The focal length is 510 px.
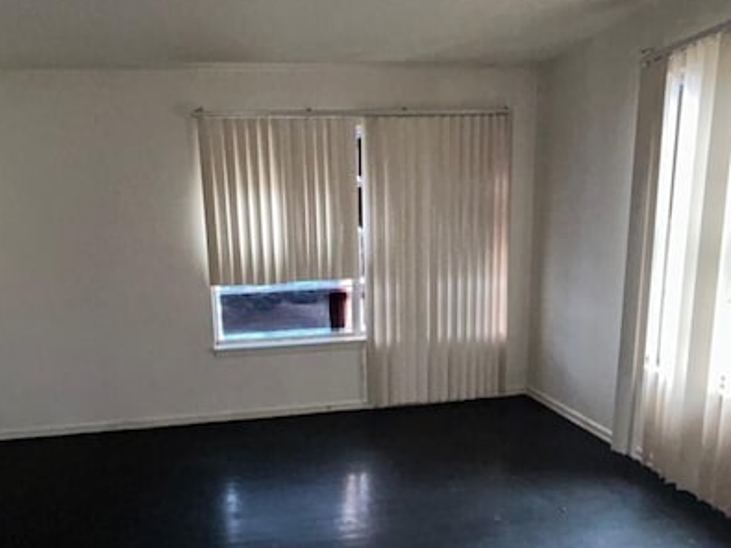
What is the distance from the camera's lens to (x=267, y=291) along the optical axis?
3.67 metres

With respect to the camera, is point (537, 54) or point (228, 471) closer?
point (228, 471)

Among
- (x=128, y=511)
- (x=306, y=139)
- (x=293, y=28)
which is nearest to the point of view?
(x=128, y=511)

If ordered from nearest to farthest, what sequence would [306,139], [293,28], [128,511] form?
1. [128,511]
2. [293,28]
3. [306,139]

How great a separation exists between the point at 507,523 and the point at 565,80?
2.74m

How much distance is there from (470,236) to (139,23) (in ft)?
7.93

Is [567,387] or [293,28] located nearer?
[293,28]

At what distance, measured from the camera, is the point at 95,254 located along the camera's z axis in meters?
3.23

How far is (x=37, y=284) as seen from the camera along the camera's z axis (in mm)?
3164

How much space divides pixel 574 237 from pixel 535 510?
70.1 inches

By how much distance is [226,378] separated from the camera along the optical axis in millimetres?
3512

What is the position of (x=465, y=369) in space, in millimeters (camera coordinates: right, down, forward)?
(725, 725, 3870)

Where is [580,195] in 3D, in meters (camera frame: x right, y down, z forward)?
(1.32, -0.47, 3.42)

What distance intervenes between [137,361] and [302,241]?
1397 mm

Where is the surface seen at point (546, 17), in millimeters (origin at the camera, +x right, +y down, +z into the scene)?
(924, -1317, 2902)

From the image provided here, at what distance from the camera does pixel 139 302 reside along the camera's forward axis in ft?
10.9

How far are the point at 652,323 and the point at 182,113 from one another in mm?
2978

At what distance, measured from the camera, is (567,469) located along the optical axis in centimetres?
284

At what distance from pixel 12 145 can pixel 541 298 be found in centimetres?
367

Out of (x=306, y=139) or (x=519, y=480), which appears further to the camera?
(x=306, y=139)

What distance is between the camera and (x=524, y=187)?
3866mm

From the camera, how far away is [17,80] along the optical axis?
9.99ft

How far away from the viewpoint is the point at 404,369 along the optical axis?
375 centimetres
